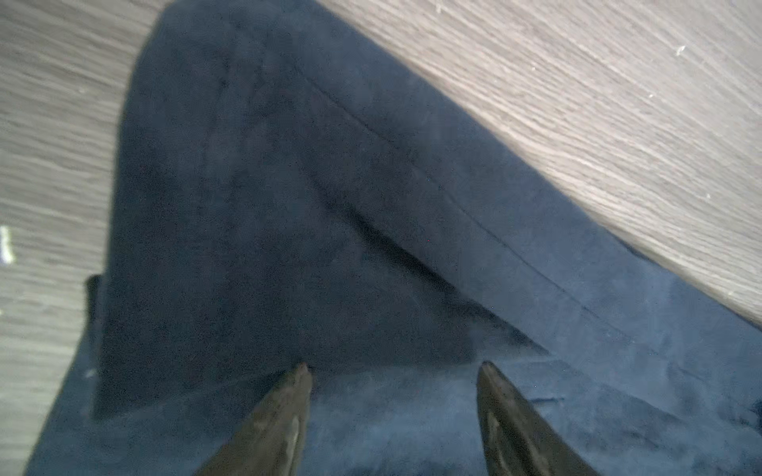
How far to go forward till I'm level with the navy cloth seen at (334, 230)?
Along the gripper's pointing direction, the navy cloth lies ahead of the fingertips by 0.024 m.

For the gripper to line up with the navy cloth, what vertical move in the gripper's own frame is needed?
The TCP, moving up or down in the tool frame to center on the navy cloth, needs to go 0.045 m up.

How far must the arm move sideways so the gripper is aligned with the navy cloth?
The sideways correction needed to align the end effector with the navy cloth is 0.017 m left.

